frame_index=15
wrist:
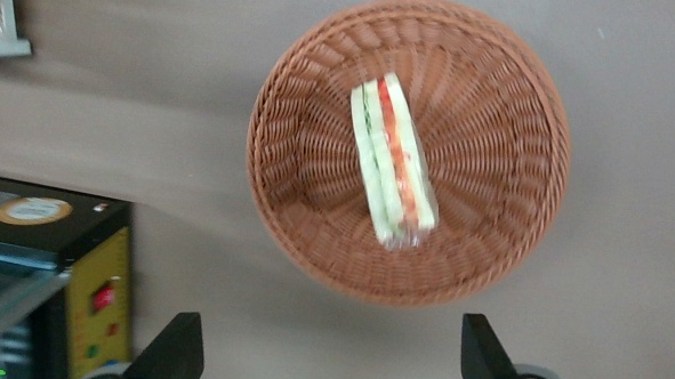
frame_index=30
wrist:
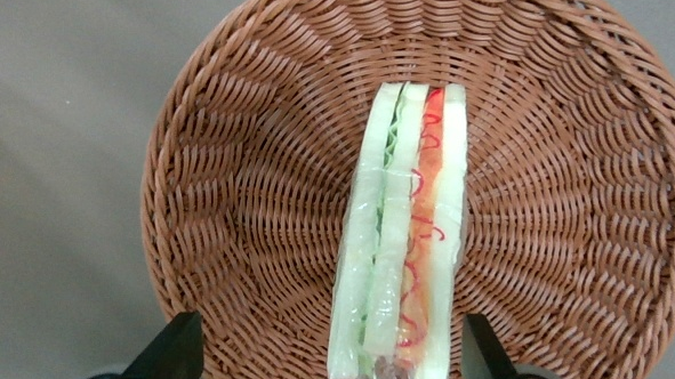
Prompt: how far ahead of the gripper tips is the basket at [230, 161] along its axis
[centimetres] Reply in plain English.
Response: Looks like 11.3 cm.

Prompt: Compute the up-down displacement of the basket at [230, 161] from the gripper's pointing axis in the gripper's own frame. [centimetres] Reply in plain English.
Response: The basket at [230, 161] is 4.5 cm up.

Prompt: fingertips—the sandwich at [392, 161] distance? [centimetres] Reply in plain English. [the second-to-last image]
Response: The fingertips are 21.3 cm from the sandwich at [392, 161].

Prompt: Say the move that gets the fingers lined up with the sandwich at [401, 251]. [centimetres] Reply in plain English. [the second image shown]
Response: 2.6 cm right and 1.8 cm up, then it's aligned.

